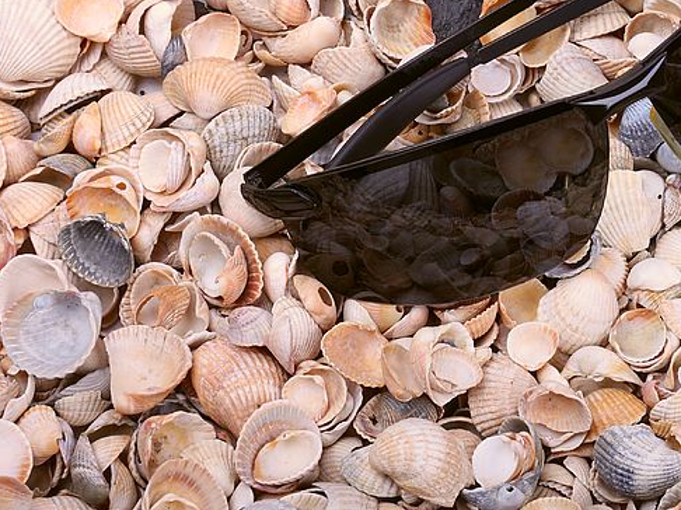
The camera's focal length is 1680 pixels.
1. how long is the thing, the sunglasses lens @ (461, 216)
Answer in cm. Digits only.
7.1
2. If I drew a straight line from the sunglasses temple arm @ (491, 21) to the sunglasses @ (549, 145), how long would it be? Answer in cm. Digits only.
4.5
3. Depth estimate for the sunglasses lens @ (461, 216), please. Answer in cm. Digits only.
37.0
